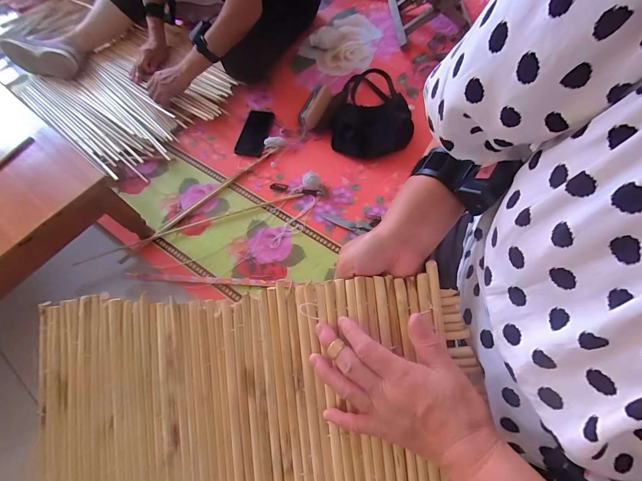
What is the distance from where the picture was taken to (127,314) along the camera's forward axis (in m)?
0.35

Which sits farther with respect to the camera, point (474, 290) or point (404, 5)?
point (404, 5)

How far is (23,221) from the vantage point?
539 millimetres

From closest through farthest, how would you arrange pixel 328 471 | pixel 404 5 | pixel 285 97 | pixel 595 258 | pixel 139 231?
pixel 595 258, pixel 328 471, pixel 139 231, pixel 285 97, pixel 404 5

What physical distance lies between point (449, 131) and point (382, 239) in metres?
0.11

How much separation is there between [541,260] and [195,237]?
71.7 centimetres

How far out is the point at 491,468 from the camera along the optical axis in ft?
0.77

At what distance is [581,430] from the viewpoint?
0.701 feet

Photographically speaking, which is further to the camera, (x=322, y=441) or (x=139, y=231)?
(x=139, y=231)

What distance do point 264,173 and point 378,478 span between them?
709mm

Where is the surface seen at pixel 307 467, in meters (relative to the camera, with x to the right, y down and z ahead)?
(-0.013, 0.222, 0.313)

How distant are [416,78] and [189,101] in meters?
0.69

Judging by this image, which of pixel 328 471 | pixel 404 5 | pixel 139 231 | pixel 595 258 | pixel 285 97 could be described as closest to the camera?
pixel 595 258

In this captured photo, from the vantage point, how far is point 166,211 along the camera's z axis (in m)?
0.82

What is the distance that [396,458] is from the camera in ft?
1.01

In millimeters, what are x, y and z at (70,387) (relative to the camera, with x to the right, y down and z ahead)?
(-271, 159, 346)

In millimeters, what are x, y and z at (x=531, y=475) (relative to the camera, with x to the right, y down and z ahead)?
(150, 168, 228)

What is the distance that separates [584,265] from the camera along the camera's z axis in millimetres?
196

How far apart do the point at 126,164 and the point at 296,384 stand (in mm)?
814

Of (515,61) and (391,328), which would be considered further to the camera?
(391,328)

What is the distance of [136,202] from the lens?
0.83m

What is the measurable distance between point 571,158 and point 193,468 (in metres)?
0.42

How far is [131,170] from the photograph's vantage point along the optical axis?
861 mm
